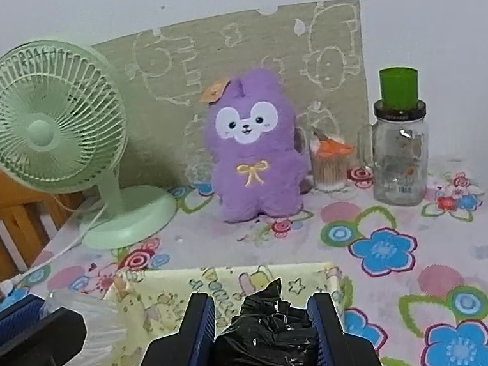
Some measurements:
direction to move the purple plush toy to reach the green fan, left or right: left
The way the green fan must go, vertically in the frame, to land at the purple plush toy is down.
